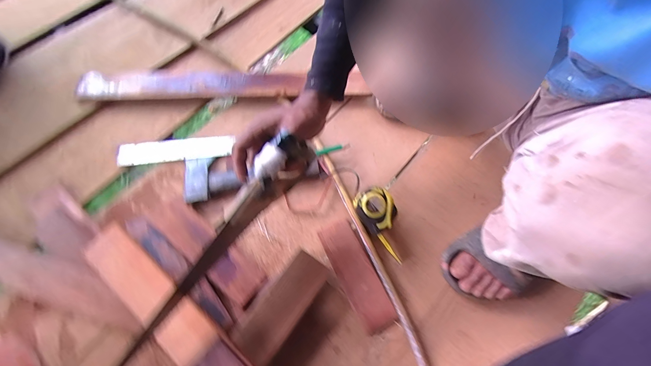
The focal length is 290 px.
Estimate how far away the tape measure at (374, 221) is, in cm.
52.0
